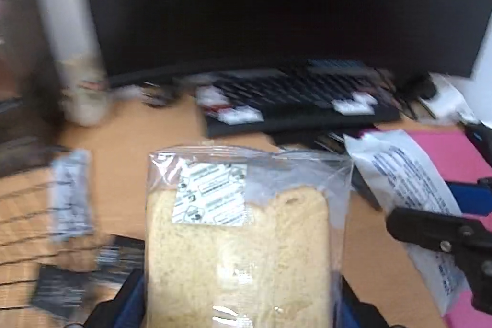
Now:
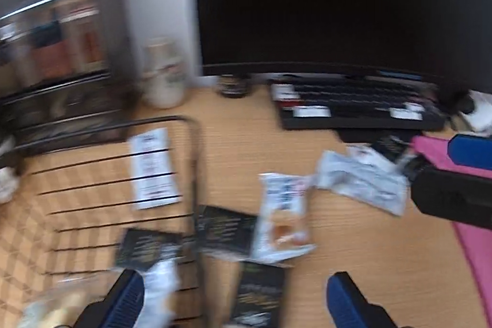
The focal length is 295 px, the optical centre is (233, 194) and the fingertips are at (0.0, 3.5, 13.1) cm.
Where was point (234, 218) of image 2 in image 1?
[140, 250]
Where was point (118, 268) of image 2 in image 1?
[35, 305]
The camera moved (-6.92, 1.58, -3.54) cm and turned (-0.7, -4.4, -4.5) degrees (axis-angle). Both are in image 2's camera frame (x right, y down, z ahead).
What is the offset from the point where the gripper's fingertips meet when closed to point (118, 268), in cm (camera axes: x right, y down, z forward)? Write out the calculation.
Match in image 1: (35, 305)
Lens distortion: too large to triangulate
Depth by eye ≈ 25.4 cm
Right of the camera ≈ -10.7 cm
Down from the camera ≈ 6.9 cm
Offset = (right, down, depth) - fingertips = (-10.7, 6.9, 25.4) - (0.0, 3.5, 13.1) = (-10.7, 3.4, 12.3) cm
Between the fingers? no
